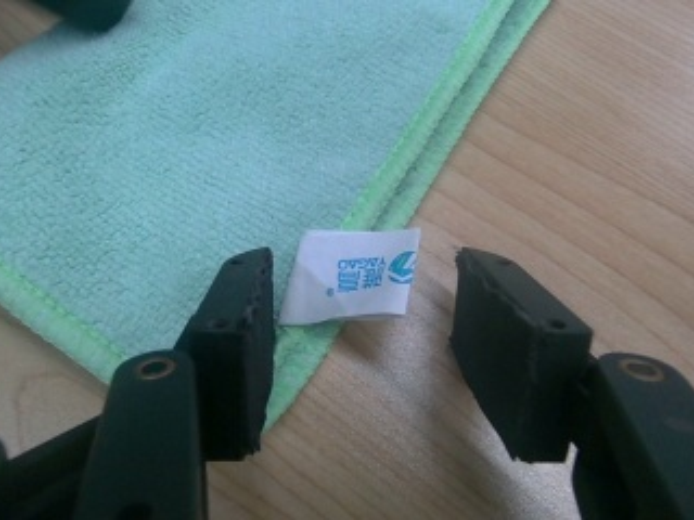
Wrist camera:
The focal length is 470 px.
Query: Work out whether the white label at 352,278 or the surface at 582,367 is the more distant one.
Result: The white label at 352,278
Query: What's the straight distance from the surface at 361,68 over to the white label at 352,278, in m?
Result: 0.072 m
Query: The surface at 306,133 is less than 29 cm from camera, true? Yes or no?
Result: Yes
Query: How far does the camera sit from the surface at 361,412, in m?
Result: 0.106 m
